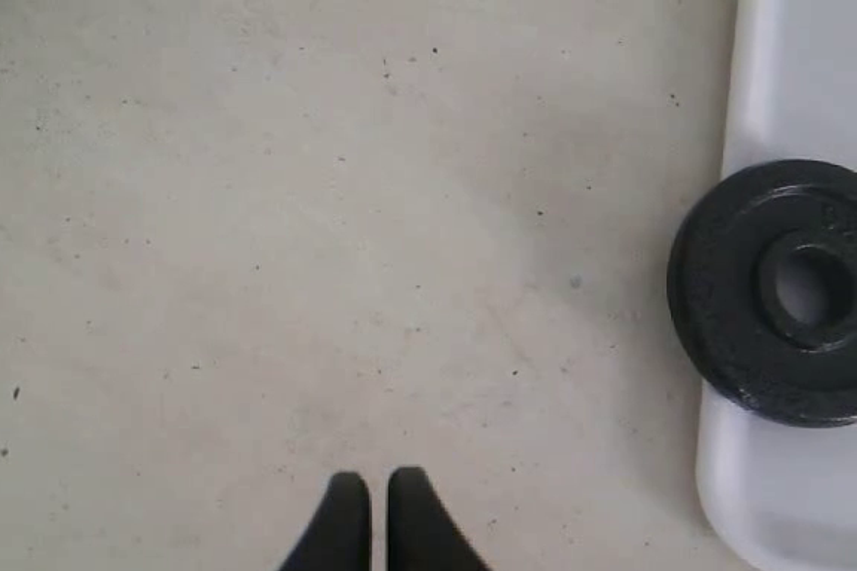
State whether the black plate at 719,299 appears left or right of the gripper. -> right
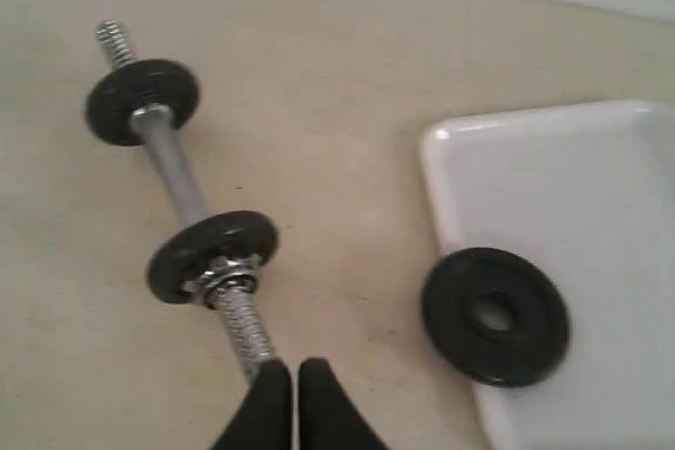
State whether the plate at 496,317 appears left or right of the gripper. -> right
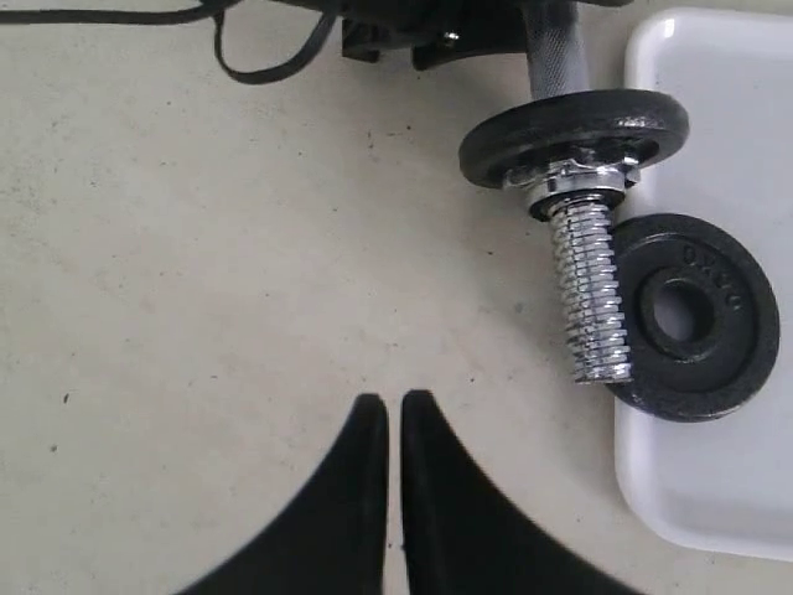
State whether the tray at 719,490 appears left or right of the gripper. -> right
